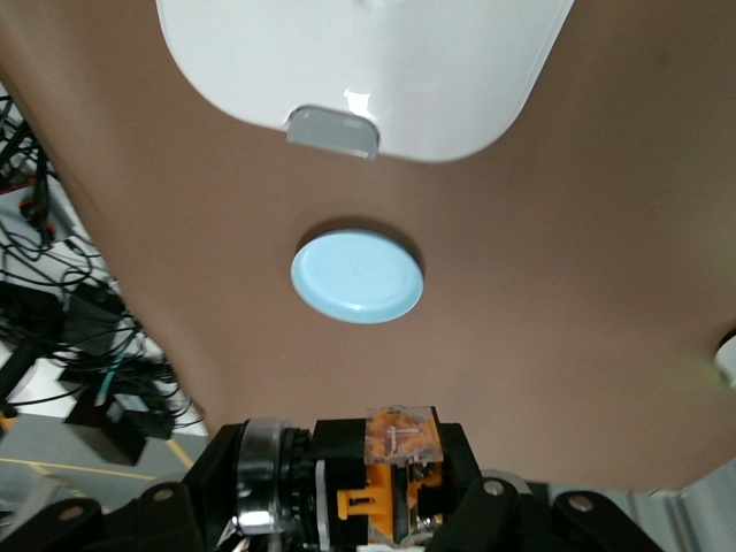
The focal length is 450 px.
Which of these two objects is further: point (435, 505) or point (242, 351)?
point (242, 351)

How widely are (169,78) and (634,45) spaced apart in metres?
0.450

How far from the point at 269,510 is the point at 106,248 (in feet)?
2.211

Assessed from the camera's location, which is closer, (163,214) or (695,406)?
(163,214)

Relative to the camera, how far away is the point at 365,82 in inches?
11.41

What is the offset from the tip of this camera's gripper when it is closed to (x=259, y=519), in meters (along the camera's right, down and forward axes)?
(-0.022, 0.011, -0.035)

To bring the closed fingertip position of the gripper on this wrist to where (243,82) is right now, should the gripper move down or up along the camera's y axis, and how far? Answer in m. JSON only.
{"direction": "up", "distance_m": 0.192}

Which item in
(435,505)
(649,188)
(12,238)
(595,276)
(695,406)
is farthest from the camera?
(695,406)

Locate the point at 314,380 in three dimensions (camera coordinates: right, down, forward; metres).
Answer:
(-0.113, 0.206, 0.897)

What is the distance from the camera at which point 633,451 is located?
973 millimetres

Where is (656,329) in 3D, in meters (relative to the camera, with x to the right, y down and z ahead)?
(0.431, 0.078, 0.665)

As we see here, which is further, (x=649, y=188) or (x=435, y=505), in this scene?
(x=649, y=188)

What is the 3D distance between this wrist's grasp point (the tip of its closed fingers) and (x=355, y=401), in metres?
0.807

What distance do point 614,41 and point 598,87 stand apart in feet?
0.135

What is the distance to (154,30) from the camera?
0.427 m

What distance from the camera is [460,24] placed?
25.9cm

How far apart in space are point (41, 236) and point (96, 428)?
1.843 feet

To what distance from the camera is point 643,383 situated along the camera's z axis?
0.772 m

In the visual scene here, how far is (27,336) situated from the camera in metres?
0.825

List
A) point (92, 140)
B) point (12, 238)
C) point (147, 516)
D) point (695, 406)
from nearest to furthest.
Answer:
1. point (147, 516)
2. point (92, 140)
3. point (12, 238)
4. point (695, 406)

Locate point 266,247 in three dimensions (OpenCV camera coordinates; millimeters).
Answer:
(-148, -43, 633)

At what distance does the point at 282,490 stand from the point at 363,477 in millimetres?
24

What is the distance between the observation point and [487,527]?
0.092 m

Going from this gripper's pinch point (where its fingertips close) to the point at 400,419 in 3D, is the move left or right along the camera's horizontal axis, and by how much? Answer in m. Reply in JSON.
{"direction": "right", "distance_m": 0.021}

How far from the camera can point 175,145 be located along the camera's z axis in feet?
1.718

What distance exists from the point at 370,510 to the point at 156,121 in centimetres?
50.9

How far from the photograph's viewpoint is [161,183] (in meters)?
0.568
